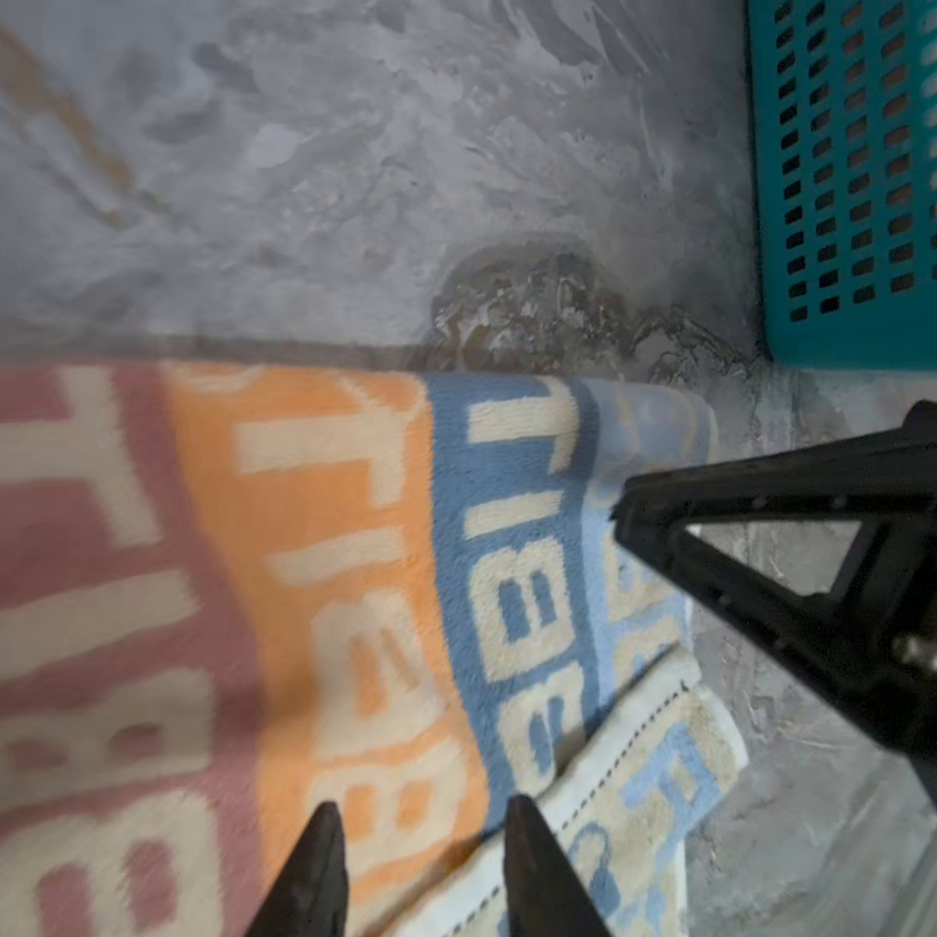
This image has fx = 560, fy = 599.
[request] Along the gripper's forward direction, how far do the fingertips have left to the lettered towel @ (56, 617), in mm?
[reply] 19 mm.
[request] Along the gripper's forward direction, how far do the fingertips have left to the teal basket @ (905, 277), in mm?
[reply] 171 mm.
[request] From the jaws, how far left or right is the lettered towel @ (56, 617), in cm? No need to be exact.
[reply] Left by 6 cm.
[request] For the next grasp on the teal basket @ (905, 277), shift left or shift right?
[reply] Right.
